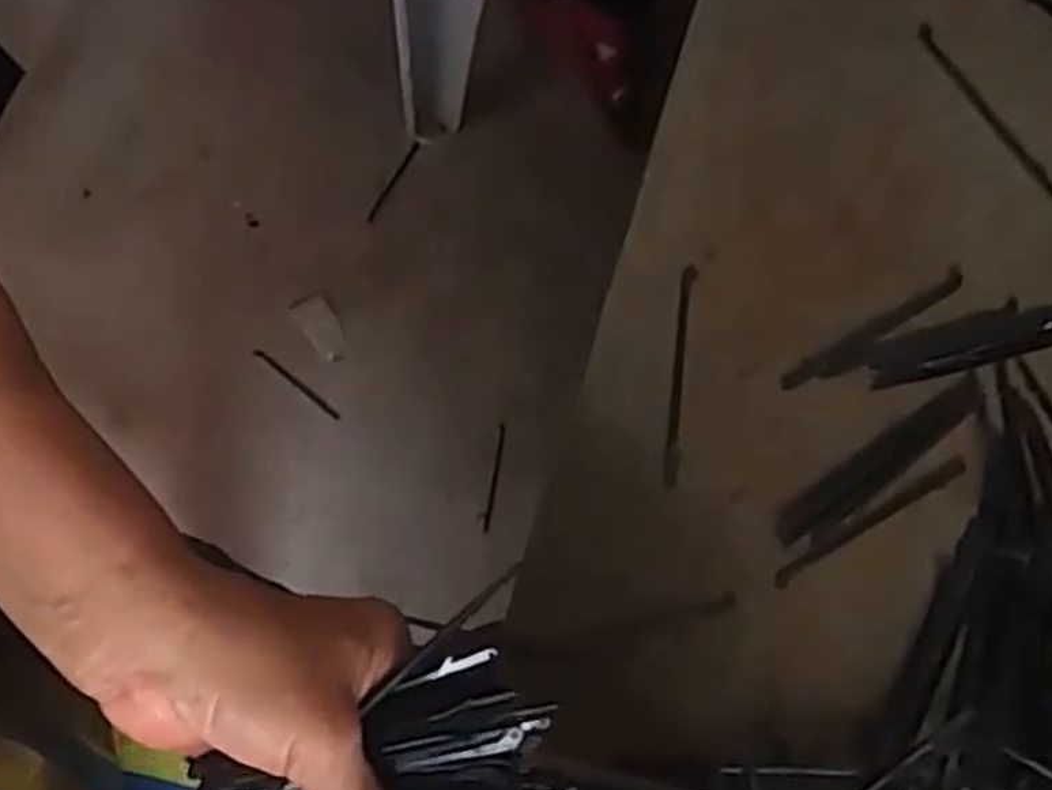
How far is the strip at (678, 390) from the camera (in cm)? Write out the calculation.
Endpoints: (689, 264), (668, 488)
Physical span ≈ 11.3 cm
Apparent span = √((689 - 668)² + (488 - 264)²) = 225 px
Focal length ≈ 1040 px
Depth = focal length · physical span / apparent span = 1040 · 11.3 / 225 = 52.2 cm
